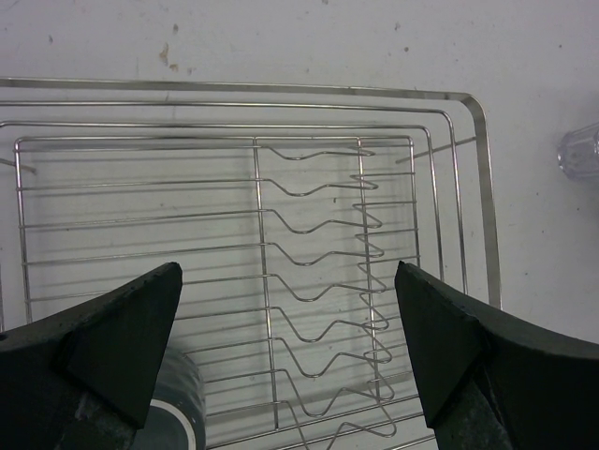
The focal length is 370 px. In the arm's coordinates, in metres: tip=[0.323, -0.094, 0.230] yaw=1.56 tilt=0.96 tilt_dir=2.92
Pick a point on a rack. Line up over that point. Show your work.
Rack: pixel (287, 196)
Where the gripper would land: (229, 272)
Gap right in the picture: about 0.057 m
Gap up in the picture: about 0.077 m
Picture right, in the arm's axes = (cos(yaw), sin(yaw)) = (cos(1.56), sin(1.56)) = (0.011, 1.000)
Picture up, in the arm's axes = (-sin(yaw), cos(yaw)) = (-1.000, 0.011)
Move = gap right * picture right + gap up * picture up = 0.057 * (0.011, 1.000) + 0.077 * (-1.000, 0.011) = (-0.076, 0.058) m
New position = tip + move = (0.323, -0.094) + (-0.076, 0.058) = (0.247, -0.036) m
Length of the move = sqrt((-0.076)^2 + 0.058^2) = 0.096 m
Already lined up (within 0.02 m)? 0.096 >= 0.02, so no
